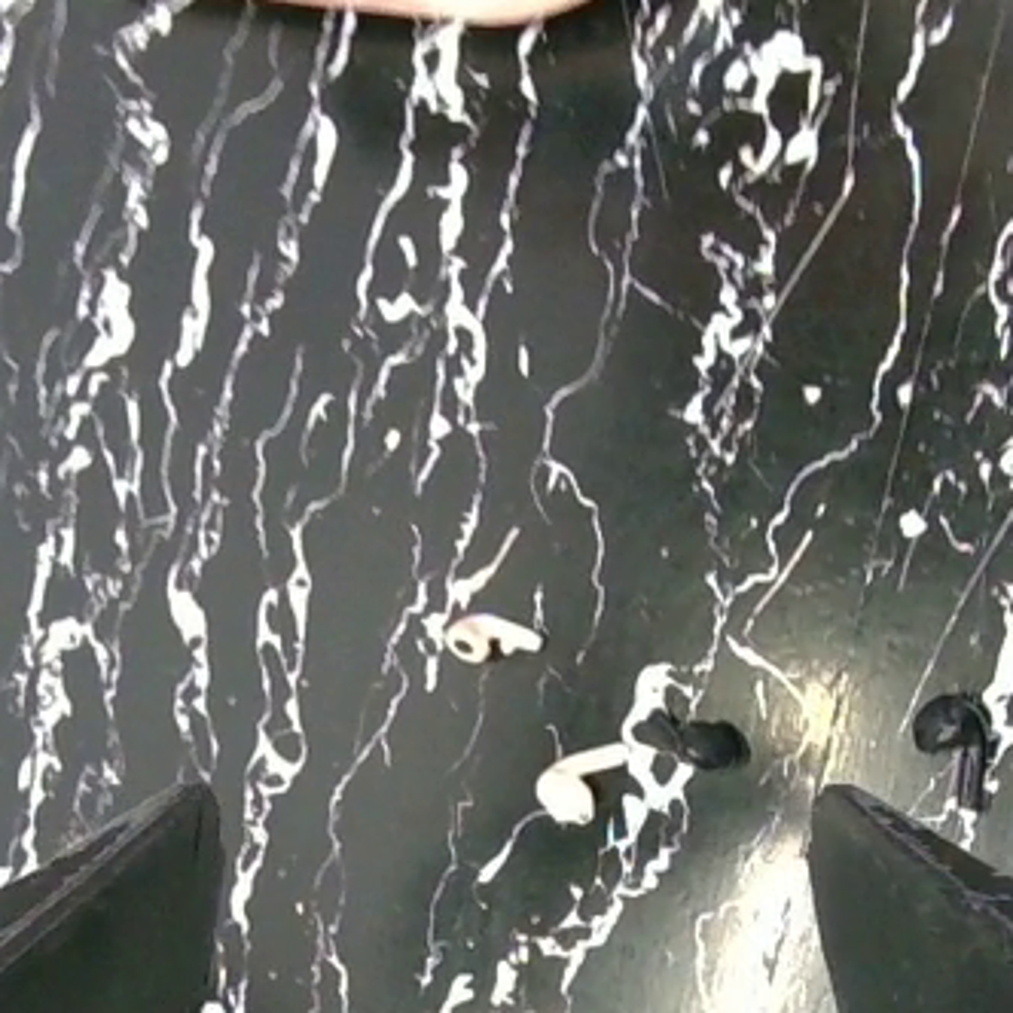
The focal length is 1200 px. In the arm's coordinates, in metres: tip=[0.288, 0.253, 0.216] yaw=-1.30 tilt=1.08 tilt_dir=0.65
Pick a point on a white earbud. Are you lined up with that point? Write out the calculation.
White earbud: pixel (562, 791)
Spot straight below the gripper: (954, 787)
Error right in the image ≈ -0.118 m
Error up in the image ≈ -0.002 m
Image right, in the arm's axes = (cos(yaw), sin(yaw)) = (cos(-1.30), sin(-1.30)) = (0.267, -0.964)
Image up, in the arm's axes = (-sin(yaw), cos(yaw)) = (0.964, 0.267)
Move = error right * image right + error up * image up = -0.118 * (0.267, -0.964) + (-0.002) * (0.964, 0.267) = (-0.033, 0.113) m
Target = tip + move = (0.288, 0.253) + (-0.033, 0.113) = (0.255, 0.366) m
Distance to move = sqrt((-0.033)^2 + 0.113^2) = 0.118 m
Lined up (within 0.02 m)? 0.118 >= 0.02, so no
